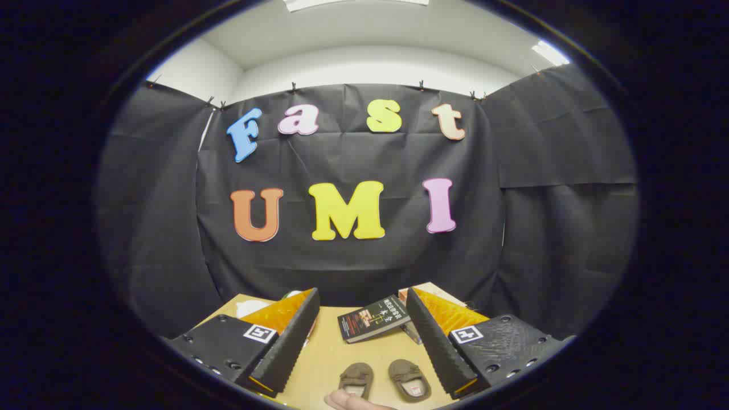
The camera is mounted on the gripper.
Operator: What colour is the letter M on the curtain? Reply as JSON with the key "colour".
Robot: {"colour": "yellow"}
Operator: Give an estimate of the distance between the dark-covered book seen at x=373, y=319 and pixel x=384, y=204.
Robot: about 595 mm
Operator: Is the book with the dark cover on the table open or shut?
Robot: The book is shut and lying on the table.
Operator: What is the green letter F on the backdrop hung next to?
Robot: The F is blue, not green; it's next to the letter a.
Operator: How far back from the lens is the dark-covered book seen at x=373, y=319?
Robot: about 529 mm
